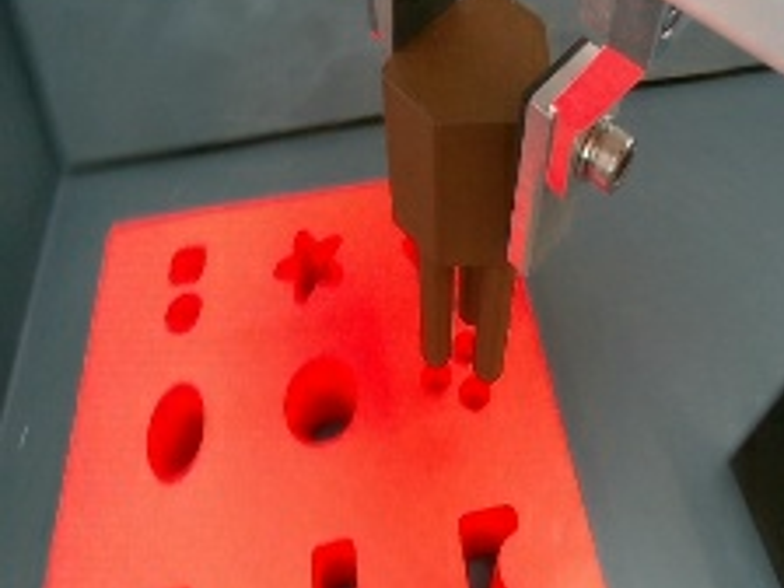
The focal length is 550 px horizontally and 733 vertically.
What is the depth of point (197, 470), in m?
0.249
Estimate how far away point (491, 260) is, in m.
0.152
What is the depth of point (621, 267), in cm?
37.3
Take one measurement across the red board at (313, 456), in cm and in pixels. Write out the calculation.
True size ≈ 23.2 cm
Opposite edges: (68, 456), (568, 456)
Apparent size = 568 − 68 = 500 px
